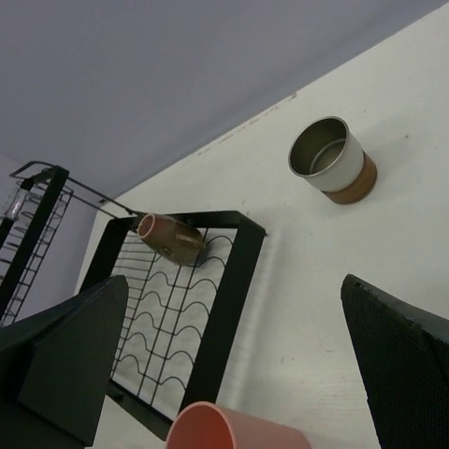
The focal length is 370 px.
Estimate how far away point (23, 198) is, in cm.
53.9
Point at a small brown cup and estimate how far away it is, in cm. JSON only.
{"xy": [173, 238], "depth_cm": 54.7}
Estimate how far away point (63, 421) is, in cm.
9.3
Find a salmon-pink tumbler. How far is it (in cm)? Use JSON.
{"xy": [204, 426], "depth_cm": 33.8}
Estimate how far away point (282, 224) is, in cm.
51.4
